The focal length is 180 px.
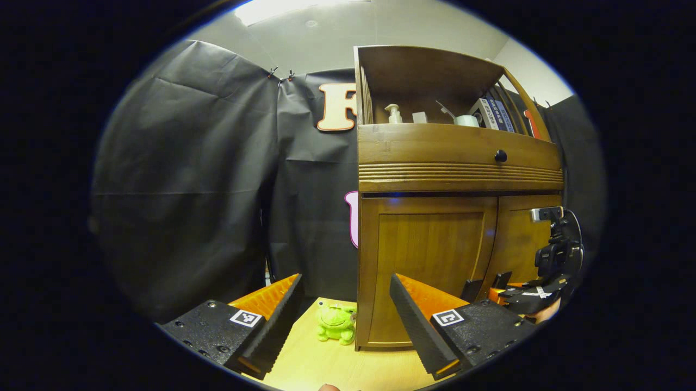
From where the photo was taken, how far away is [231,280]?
425 millimetres

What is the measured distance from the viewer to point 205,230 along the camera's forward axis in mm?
377

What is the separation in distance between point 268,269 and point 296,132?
26.58 inches

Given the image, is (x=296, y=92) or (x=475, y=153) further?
(x=296, y=92)

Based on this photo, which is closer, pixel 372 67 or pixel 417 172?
pixel 417 172

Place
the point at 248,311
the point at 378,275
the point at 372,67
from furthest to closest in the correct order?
the point at 372,67 → the point at 378,275 → the point at 248,311

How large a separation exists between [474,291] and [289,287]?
1.309 ft

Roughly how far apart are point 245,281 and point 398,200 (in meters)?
0.601

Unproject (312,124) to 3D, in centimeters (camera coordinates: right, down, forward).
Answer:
(-16.1, -38.4, 73.4)

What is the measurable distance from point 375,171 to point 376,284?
26.0cm

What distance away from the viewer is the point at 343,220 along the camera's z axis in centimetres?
74.6

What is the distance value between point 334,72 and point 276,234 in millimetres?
963

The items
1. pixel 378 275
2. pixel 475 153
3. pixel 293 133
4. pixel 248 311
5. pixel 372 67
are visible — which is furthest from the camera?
pixel 293 133

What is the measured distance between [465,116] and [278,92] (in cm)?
82.5

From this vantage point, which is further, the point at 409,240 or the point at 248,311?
the point at 409,240

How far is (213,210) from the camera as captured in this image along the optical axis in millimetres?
403

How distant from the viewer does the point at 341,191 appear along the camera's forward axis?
2.454 ft

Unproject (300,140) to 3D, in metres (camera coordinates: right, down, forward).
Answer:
(-0.205, -0.284, 0.709)

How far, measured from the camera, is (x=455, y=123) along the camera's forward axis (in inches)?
17.00

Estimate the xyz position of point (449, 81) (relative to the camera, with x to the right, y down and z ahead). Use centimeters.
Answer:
(42.2, -54.7, 47.0)

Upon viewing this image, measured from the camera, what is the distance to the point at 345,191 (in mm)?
748

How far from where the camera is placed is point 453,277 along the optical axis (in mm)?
279

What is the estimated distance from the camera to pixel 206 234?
377mm
